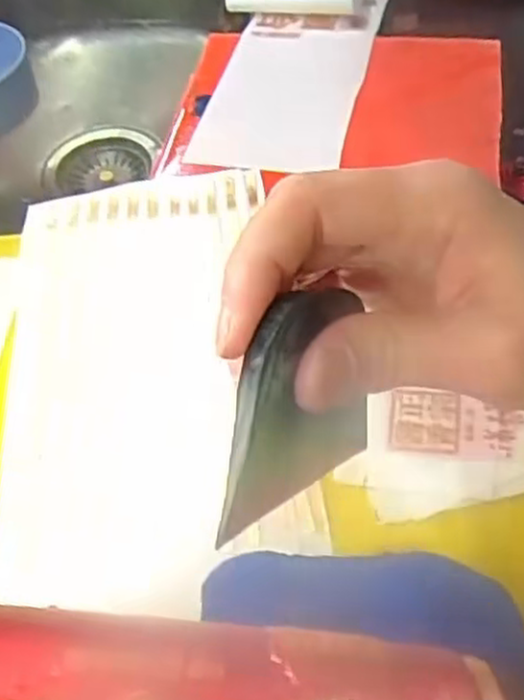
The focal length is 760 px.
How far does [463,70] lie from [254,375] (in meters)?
0.42

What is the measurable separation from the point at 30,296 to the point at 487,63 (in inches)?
13.71

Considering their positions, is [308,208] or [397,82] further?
[397,82]

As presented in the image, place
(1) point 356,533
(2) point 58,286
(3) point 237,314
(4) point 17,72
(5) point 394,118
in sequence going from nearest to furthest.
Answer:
(3) point 237,314 < (1) point 356,533 < (2) point 58,286 < (5) point 394,118 < (4) point 17,72

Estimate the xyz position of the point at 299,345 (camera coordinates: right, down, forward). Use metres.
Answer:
(0.010, -0.001, 0.193)

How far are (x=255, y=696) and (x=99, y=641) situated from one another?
0.144ft

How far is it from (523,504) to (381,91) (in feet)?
1.04

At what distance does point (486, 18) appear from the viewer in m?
1.97

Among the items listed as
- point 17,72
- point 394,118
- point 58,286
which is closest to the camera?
point 58,286

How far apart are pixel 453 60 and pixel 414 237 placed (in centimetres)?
38.7

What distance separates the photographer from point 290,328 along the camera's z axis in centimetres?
18.8

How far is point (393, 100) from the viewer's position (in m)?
0.52

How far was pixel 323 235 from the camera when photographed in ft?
0.64

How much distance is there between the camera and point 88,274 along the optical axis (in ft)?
1.47

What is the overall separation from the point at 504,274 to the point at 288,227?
6.1 centimetres

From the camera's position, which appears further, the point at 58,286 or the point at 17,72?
the point at 17,72

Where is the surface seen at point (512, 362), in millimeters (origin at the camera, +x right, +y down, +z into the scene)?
(67, 3, 200)

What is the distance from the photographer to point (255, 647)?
0.696 feet

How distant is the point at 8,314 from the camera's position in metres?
0.43

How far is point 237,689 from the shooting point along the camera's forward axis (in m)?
0.19

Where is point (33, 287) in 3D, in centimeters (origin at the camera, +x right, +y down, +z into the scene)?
(-12.8, -3.6, 43.9)

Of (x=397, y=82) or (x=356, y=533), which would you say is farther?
(x=397, y=82)

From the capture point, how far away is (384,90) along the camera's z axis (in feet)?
1.70
